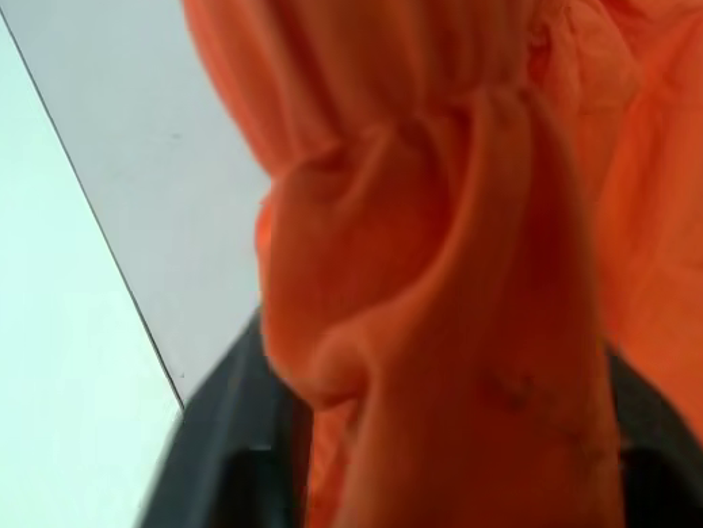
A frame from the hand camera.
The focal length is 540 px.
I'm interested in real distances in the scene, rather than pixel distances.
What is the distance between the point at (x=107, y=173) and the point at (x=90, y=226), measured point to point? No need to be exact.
0.03 m.
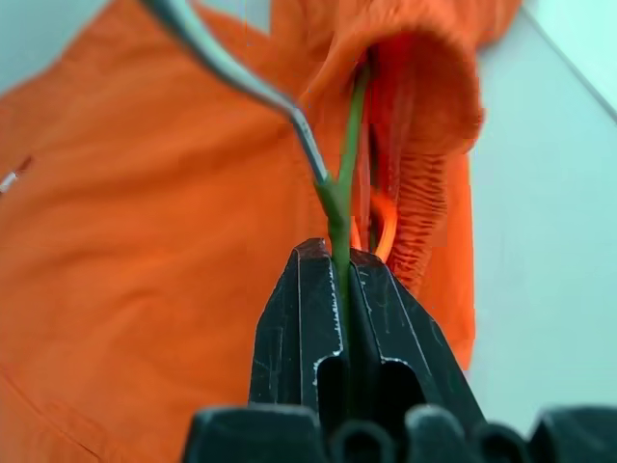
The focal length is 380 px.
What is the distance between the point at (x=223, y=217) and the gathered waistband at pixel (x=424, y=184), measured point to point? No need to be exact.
0.11 m.
